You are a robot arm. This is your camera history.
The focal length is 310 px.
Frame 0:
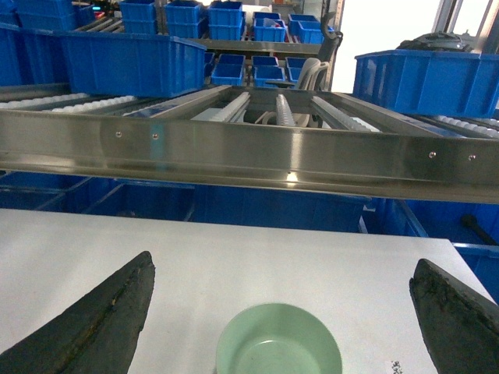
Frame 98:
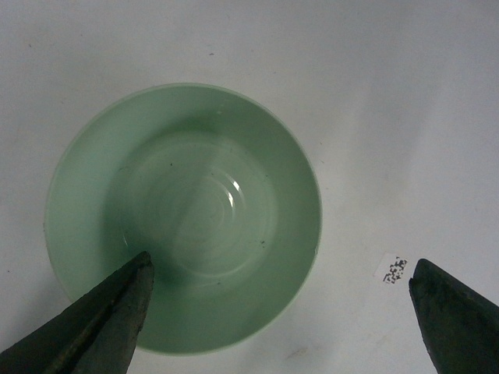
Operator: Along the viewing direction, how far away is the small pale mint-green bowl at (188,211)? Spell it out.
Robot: Eighteen centimetres
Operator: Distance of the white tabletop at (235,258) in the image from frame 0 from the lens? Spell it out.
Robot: Forty-eight centimetres
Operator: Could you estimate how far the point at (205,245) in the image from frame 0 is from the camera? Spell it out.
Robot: Fifty centimetres
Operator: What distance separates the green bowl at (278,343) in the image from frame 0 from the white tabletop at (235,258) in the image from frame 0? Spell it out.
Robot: Sixteen centimetres
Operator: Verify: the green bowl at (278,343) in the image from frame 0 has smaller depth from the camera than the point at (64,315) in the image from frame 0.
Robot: No
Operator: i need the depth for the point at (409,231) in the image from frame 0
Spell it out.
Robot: Eighty-five centimetres
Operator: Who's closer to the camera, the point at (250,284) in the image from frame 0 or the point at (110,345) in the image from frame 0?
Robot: The point at (110,345) in the image from frame 0
